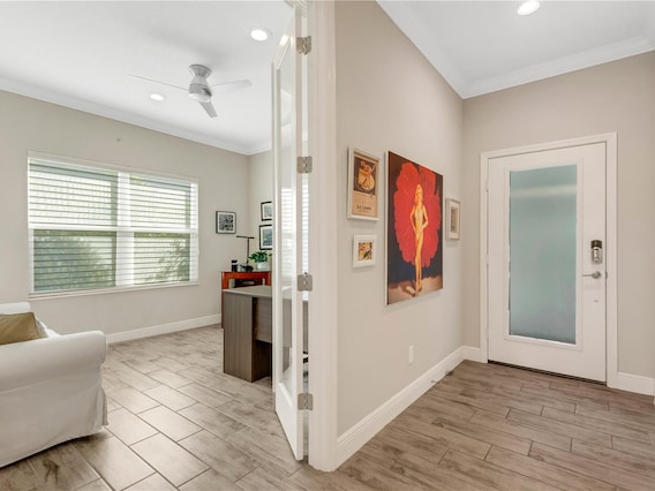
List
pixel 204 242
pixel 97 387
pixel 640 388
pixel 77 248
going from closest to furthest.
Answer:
1. pixel 97 387
2. pixel 640 388
3. pixel 77 248
4. pixel 204 242

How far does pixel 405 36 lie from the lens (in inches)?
107

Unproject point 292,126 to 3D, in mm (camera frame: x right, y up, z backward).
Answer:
(-208, 711, -2113)

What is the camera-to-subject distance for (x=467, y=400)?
2.79 metres

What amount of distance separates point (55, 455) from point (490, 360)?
364cm

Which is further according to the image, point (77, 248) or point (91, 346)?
point (77, 248)

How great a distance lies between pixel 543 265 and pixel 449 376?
1.40 metres

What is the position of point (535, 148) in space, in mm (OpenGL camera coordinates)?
(2025, 947, -3393)

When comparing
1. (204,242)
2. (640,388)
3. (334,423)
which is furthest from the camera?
(204,242)

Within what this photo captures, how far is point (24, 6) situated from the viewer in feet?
8.50

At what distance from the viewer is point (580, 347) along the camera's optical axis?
3185 mm

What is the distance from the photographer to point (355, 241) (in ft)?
7.11

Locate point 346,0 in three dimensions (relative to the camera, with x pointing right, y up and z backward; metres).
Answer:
(0.11, 1.45, -2.10)

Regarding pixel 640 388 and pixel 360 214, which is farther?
pixel 640 388

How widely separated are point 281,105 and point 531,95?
2554 mm

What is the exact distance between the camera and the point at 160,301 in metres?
5.00

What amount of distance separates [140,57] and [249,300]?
244 centimetres

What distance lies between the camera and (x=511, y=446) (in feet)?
7.09

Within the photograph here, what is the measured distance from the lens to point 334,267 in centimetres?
197

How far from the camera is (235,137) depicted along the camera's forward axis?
18.4 ft

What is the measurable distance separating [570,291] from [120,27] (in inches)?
177

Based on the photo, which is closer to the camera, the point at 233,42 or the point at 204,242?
the point at 233,42

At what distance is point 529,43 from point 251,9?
2.31 m
